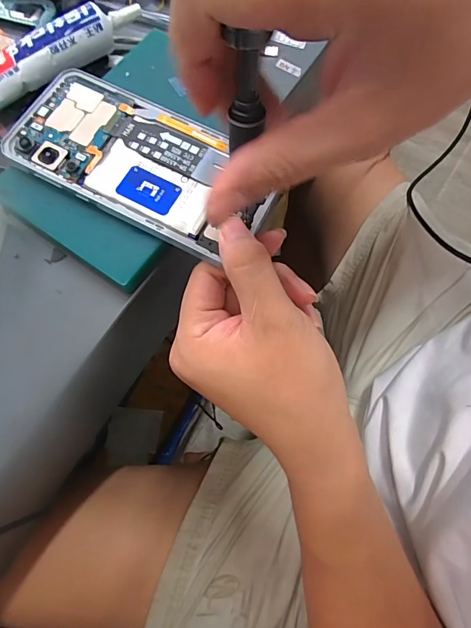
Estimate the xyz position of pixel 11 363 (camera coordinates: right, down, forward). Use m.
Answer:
(-0.125, 0.027, 0.215)

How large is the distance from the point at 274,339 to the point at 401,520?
238 mm

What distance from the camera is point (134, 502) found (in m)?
0.387

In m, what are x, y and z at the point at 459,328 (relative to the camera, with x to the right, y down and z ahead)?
(0.219, 0.014, 0.394)

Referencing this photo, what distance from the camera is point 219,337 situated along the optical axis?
20.4 cm

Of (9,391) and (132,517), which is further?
(132,517)

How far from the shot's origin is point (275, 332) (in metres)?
0.193

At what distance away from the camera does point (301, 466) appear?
21.0 cm

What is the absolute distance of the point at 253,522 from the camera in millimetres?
380

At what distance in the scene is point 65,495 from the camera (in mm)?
368

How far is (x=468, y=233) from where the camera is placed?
1065 mm

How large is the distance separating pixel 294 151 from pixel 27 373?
0.179 metres

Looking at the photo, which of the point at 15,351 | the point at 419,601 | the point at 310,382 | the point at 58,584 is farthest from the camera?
the point at 58,584

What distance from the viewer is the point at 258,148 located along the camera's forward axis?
0.149m

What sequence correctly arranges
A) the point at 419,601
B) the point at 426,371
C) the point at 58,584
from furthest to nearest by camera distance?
the point at 426,371 > the point at 58,584 > the point at 419,601

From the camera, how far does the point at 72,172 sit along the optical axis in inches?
9.00

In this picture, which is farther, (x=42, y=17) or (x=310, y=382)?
(x=42, y=17)

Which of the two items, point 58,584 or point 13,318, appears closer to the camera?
point 13,318

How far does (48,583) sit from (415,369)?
387mm

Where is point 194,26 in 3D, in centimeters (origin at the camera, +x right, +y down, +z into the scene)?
(-1.3, -9.0, 12.1)

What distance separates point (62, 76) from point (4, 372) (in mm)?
188

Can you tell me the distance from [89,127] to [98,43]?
2.88 inches

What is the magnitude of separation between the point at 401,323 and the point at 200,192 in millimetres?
332
